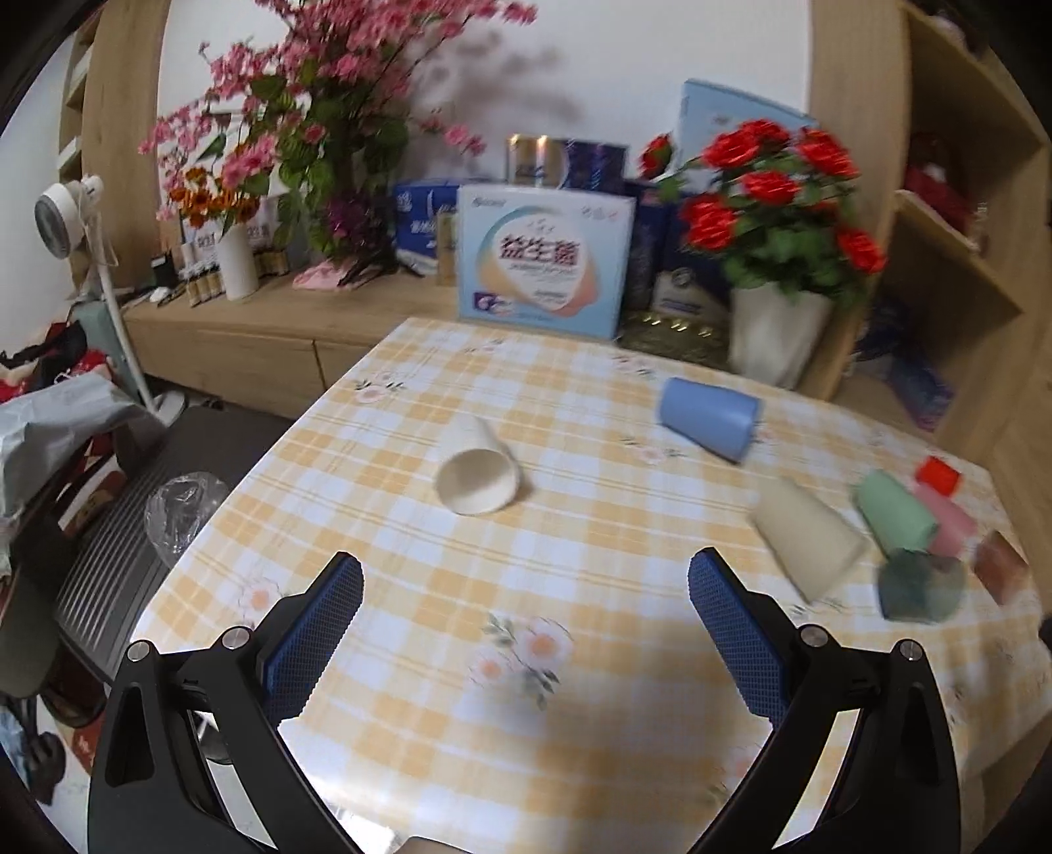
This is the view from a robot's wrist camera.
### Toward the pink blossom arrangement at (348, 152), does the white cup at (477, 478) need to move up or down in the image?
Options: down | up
up

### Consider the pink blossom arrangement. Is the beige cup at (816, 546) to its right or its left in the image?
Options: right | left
right

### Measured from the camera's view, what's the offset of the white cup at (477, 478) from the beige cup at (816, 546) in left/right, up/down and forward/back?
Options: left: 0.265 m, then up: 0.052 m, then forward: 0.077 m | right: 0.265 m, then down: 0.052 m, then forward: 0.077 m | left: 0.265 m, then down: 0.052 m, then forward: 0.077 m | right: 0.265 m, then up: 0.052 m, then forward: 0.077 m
left: 0.265 m, then up: 0.052 m, then forward: 0.077 m

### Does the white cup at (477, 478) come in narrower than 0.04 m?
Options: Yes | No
No

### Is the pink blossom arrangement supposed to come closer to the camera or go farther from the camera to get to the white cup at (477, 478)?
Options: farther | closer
closer

